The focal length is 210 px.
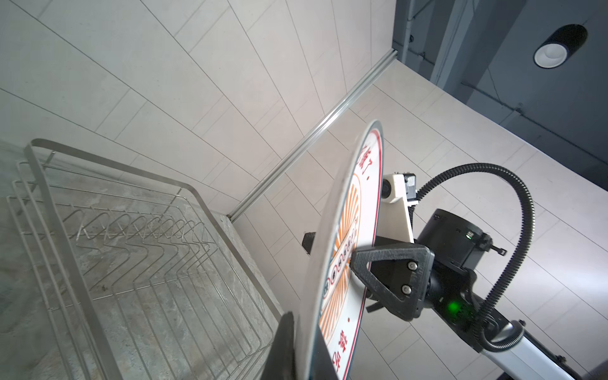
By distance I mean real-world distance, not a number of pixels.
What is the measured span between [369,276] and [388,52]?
96.2 cm

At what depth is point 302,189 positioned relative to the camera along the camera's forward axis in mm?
896

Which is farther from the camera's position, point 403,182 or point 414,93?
point 414,93

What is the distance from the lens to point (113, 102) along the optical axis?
0.44 metres

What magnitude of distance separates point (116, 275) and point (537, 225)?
3.384ft

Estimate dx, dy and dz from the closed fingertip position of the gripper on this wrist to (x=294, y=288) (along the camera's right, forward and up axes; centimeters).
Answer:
(0.4, 72.5, -25.8)

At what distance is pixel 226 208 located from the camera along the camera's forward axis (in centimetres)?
92.6

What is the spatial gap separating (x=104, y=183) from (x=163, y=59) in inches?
11.38

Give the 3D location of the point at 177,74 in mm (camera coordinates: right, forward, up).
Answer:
(-262, 480, 271)

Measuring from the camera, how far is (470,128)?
28.43 inches

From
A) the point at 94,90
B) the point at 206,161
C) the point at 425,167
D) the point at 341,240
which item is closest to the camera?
the point at 341,240

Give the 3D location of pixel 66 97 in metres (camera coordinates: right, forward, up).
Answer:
(-0.423, 0.394, 0.185)

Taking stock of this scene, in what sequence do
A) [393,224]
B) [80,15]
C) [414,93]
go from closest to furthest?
[393,224], [80,15], [414,93]

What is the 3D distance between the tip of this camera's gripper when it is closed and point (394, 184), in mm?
197

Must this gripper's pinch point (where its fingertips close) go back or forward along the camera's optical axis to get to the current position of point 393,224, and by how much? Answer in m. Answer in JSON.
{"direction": "forward", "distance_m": 0.147}

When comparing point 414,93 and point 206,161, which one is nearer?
point 206,161

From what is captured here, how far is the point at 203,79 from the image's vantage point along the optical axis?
51.8cm

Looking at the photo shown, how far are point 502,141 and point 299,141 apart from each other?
0.69 meters

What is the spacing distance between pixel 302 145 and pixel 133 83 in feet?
1.98

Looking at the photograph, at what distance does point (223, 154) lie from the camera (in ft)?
2.35

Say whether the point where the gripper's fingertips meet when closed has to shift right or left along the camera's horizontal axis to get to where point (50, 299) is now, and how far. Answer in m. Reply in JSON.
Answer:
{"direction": "left", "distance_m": 0.311}

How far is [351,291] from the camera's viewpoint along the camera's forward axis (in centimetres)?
18.6

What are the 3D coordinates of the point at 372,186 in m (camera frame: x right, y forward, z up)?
(0.068, 0.183, 0.012)

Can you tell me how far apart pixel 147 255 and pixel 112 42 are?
14.86 inches

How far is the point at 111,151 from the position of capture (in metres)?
0.50

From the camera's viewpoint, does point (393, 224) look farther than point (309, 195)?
No

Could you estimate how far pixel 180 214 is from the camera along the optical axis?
639 mm
